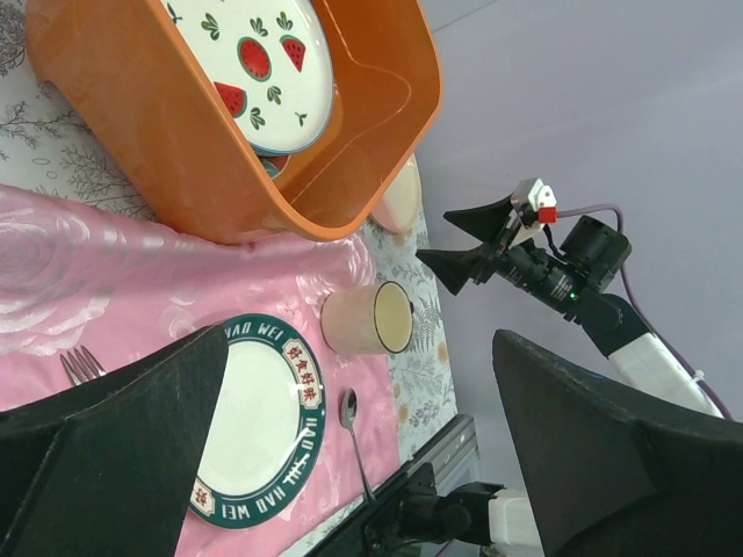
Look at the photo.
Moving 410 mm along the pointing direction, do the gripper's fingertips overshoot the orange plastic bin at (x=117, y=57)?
Yes.

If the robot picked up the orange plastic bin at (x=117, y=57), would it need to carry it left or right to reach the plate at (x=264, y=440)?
Right.

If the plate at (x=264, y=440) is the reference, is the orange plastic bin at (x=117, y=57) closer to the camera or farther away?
Closer.

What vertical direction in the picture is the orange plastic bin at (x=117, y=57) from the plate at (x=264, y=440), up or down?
Up.

